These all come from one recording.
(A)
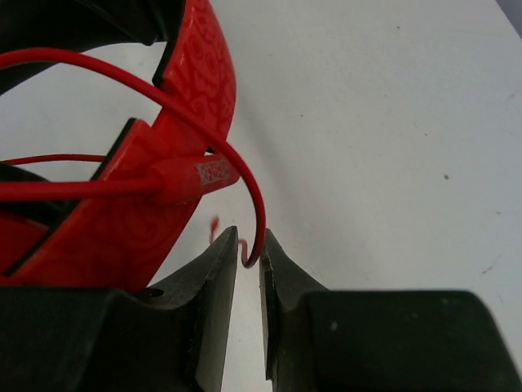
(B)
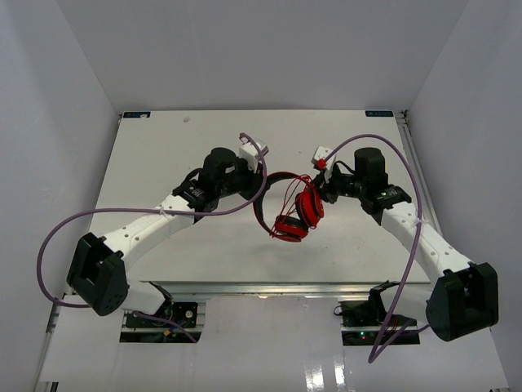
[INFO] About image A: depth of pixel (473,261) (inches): 13.6
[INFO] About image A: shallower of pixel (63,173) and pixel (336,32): pixel (63,173)
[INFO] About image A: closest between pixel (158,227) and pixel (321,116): pixel (158,227)
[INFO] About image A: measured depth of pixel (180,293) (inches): 2.9
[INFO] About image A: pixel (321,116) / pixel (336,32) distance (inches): 4.8
